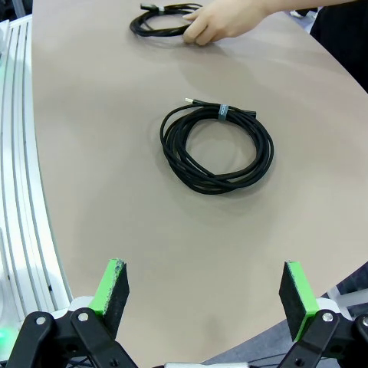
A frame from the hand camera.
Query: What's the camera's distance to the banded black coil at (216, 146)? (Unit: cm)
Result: ~36.3 cm
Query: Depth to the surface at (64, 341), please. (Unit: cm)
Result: ~8.1 cm
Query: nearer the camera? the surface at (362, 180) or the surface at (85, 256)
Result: the surface at (85, 256)
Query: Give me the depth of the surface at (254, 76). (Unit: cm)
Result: ~43.8 cm
